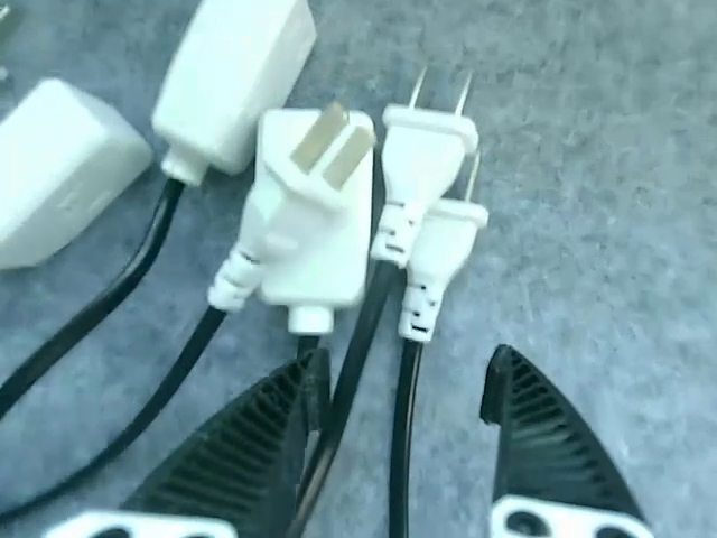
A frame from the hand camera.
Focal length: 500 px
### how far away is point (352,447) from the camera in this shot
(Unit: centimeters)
Approximately 14.7 cm.

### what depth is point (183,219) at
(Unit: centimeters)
Approximately 15.1 cm.

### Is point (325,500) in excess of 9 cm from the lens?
Yep.

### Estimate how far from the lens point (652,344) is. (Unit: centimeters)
Approximately 14.5 cm.

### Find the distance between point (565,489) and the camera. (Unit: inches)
Approximately 3.2 in.

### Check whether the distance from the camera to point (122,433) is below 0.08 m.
Nope.

